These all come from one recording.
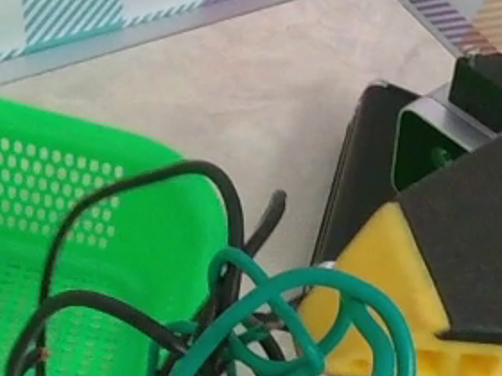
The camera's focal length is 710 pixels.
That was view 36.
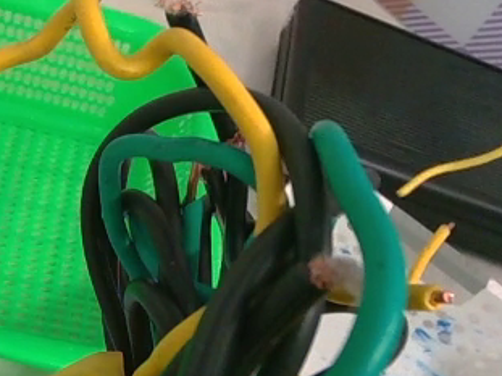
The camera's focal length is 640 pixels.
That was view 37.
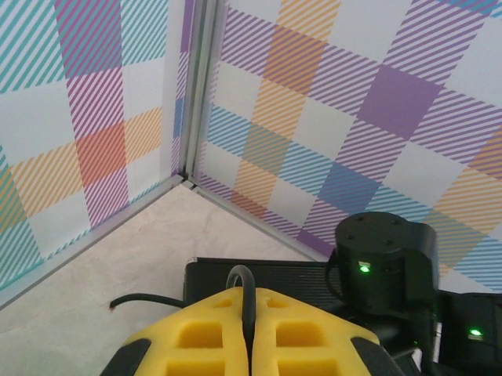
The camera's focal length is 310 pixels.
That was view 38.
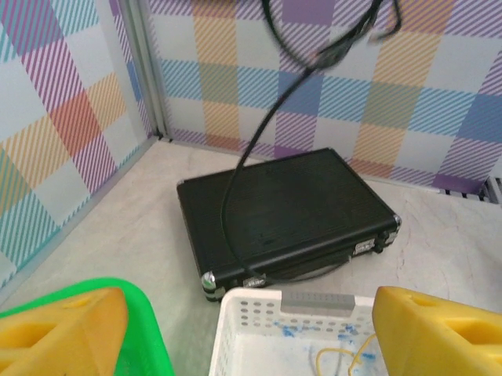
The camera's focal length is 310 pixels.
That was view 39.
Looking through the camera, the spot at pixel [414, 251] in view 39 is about 19 inches away.
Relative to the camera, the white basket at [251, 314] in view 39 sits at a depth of 14 inches.
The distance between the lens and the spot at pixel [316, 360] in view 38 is 2 inches.
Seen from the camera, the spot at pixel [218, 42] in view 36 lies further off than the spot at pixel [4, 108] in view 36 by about 9 inches.
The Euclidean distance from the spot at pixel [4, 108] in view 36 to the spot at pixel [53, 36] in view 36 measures 9 inches.
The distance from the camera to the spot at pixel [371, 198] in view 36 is 19 inches.
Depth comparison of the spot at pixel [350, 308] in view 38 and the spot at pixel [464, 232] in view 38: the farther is the spot at pixel [464, 232] in view 38.
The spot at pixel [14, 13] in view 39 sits 16 inches from the camera.
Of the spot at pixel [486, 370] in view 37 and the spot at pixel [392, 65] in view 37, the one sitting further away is the spot at pixel [392, 65] in view 37.
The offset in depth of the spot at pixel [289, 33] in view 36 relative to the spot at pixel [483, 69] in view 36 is 18 inches.
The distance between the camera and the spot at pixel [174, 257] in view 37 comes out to 4 inches.
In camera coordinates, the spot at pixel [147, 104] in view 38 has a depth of 20 inches.
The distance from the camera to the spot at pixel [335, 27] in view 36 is 28 inches.
